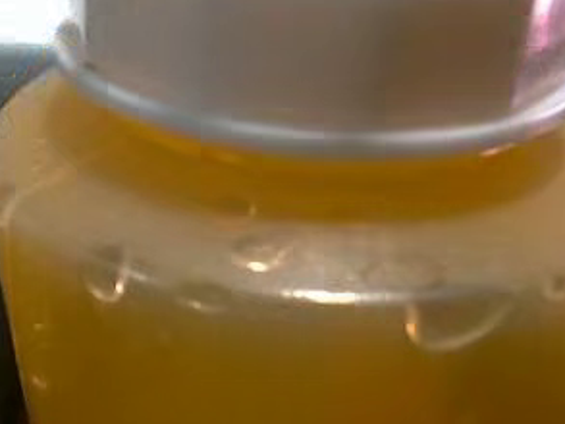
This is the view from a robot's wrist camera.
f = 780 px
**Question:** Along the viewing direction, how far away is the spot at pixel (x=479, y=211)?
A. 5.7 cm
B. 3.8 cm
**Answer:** A. 5.7 cm

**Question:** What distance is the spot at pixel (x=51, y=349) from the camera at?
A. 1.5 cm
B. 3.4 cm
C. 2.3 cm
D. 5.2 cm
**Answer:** D. 5.2 cm

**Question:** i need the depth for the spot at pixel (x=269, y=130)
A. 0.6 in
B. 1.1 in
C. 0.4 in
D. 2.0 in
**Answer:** D. 2.0 in

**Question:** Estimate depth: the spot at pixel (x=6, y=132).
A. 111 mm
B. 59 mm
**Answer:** B. 59 mm

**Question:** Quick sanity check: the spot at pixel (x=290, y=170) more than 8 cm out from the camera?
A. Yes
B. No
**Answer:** B. No

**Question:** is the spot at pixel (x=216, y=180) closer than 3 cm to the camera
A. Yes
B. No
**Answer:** B. No

